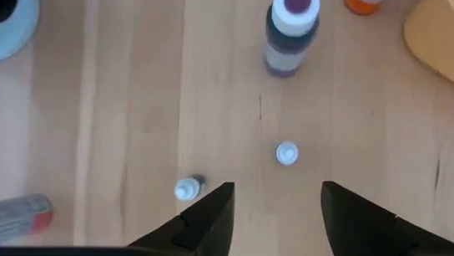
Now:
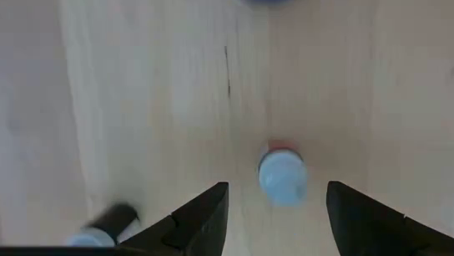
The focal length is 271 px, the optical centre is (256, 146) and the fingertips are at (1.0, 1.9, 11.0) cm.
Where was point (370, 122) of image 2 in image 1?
[333, 136]
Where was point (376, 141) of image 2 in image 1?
[336, 146]
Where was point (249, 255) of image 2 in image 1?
[265, 209]
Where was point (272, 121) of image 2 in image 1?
[282, 133]
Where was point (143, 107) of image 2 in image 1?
[215, 123]
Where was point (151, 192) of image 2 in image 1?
[215, 167]
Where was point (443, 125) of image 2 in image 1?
[370, 140]
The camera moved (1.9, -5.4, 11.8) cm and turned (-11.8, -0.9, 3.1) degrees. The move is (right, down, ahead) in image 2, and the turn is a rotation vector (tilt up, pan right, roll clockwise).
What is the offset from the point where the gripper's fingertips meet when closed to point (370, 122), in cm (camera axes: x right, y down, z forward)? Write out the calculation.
In image 1: (333, 136)
Lens distortion: small
Corrected for the turn = (333, 136) rotated by (11.8, 0.9, -3.1) degrees = (338, 74)
Shift in y = 74 - 122 = -48 px
Pixels from centre = 74 - 146 = -72 px
Depth = (focal length * move down - pixels from centre * move ahead) / shift = (271 * (-5.4) - (-72) * 11.8) / (-48) = (-1463.4 - (-849.6)) / (-48) = -613.8 / (-48) = 12.8 cm
Right of the camera = (x - centre x) * depth / focal length = (370 - 256) * 12.8 / 271 = 5.4 cm
Down from the camera = (y - centre y) * depth / focal length = (122 - 146) * 12.8 / 271 = -1.1 cm
From the fingertips = (right, down, depth) - fingertips = (5.4, -1.1, 12.8) - (1.0, 1.9, 11.0) = (4.4, -3.0, 1.8) cm
Between the fingers? no
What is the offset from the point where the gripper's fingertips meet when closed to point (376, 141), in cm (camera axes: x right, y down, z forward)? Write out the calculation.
In image 1: (336, 146)
Lens distortion: small
Corrected for the turn = (336, 146) rotated by (11.8, 0.9, -3.1) degrees = (341, 85)
Shift in y = 85 - 141 = -56 px
Pixels from centre = 85 - 146 = -61 px
Depth = (focal length * move down - pixels from centre * move ahead) / shift = (271 * (-5.4) - (-61) * 11.8) / (-56) = (-1463.4 - (-719.8)) / (-56) = -743.6 / (-56) = 13.3 cm
Right of the camera = (x - centre x) * depth / focal length = (376 - 256) * 13.3 / 271 = 5.9 cm
Down from the camera = (y - centre y) * depth / focal length = (141 - 146) * 13.3 / 271 = -0.2 cm
From the fingertips = (right, down, depth) - fingertips = (5.9, -0.2, 13.3) - (1.0, 1.9, 11.0) = (4.9, -2.1, 2.3) cm
Between the fingers? no
